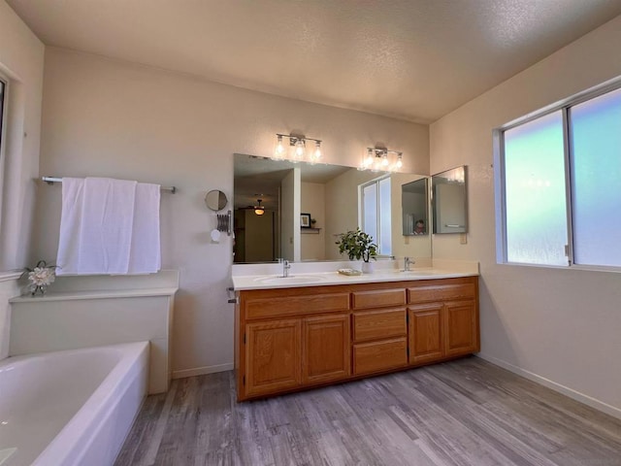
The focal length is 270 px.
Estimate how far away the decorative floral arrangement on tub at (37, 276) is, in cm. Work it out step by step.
Endpoints: (40, 260), (40, 294)
Actual size ≈ 23.1 cm
Apparent size = 294 − 260 = 34 px
Depth = focal length × actual size ÷ apparent size = 270 × 23.1 ÷ 34 = 183.4 cm
